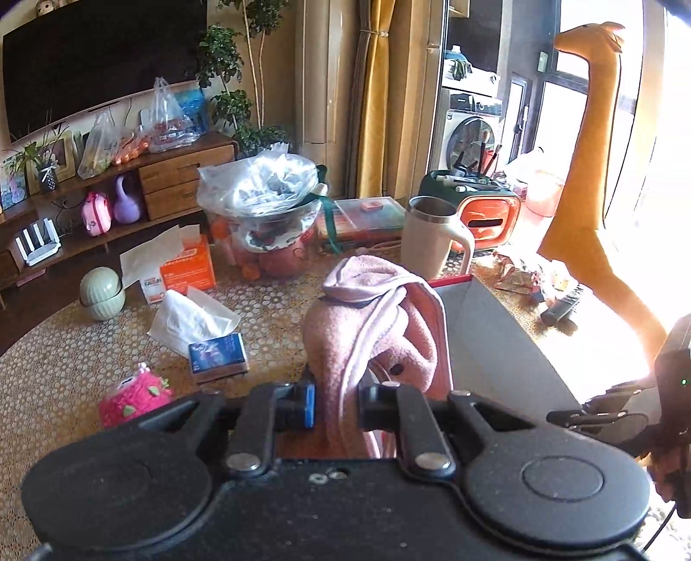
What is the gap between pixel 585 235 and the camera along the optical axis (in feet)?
2.597

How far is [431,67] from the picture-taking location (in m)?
1.287

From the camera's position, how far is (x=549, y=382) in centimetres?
28.4

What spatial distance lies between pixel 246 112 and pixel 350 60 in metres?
0.629

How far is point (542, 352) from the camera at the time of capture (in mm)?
297

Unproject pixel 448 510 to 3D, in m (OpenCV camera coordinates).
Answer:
(0.020, 0.039, 0.045)

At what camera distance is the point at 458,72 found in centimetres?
143.9

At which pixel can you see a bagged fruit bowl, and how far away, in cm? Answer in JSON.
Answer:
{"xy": [268, 216], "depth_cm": 46.3}

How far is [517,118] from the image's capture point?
2.099m

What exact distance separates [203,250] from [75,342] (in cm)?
29.0

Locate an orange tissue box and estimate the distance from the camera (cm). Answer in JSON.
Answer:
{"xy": [188, 268], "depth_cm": 48.2}

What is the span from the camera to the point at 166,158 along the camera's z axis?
1.273 metres

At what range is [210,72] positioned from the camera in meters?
1.219

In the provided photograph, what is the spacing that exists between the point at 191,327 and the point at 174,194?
4.100 ft

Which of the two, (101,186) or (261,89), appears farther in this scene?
(261,89)

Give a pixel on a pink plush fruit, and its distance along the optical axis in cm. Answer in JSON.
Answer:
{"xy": [134, 397], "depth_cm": 27.1}

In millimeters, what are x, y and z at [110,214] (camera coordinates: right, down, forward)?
(-1165, -403, 1300)

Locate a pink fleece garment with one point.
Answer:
(372, 328)

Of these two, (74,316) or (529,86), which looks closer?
(74,316)

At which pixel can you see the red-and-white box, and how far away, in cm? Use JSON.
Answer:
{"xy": [492, 345], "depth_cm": 37.9}

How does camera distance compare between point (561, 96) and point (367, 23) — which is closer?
point (367, 23)

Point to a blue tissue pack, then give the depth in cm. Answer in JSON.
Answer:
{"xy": [218, 358], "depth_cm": 38.5}

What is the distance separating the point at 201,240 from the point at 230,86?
4.516 feet
